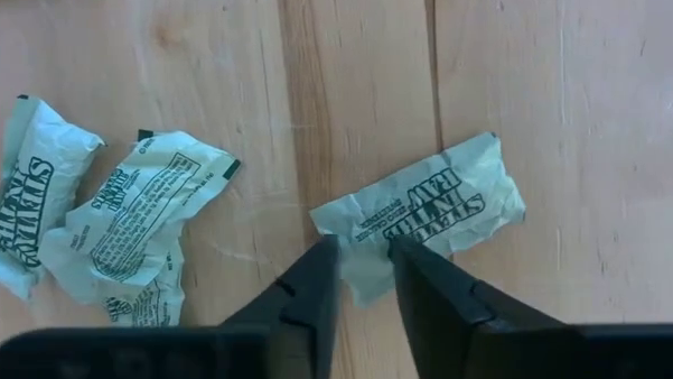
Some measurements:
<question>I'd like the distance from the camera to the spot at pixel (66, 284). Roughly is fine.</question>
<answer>4 in.</answer>
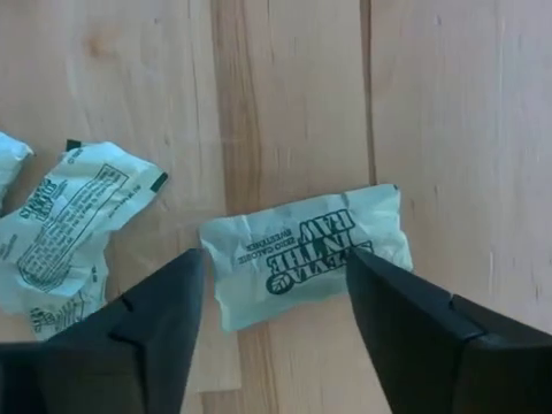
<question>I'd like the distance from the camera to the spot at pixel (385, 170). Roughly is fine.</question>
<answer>4 in.</answer>
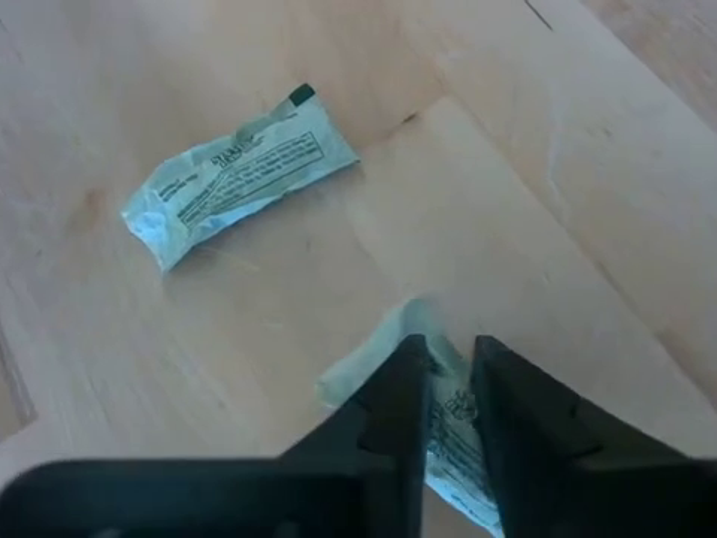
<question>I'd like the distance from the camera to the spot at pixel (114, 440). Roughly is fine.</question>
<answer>5 in.</answer>
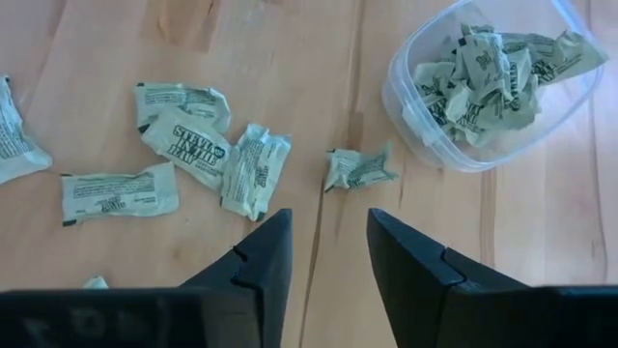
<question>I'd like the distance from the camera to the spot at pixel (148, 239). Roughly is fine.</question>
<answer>7 in.</answer>
